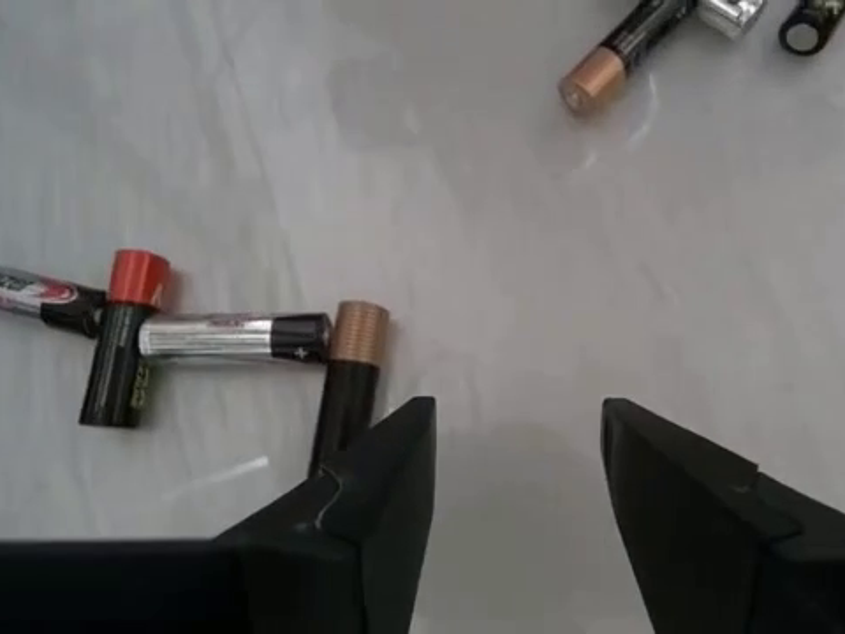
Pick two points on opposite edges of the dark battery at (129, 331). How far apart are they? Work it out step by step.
Real span ≈ 4.7 cm
Opposite edges: (109, 425), (147, 253)
Span in the image = sqrt((147 - 109)^2 + (425 - 253)^2) = 176 px
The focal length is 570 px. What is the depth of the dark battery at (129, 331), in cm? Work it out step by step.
Depth = focal length * real span / span in the image = 570 * 4.7 / 176 = 15.2 cm
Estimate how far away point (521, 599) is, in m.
0.14
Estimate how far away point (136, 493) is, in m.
0.15
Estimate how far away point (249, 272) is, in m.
0.17
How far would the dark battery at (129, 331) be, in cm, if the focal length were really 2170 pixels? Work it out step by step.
Depth = focal length * real span / span in the image = 2170 * 4.7 / 176 = 57.9 cm
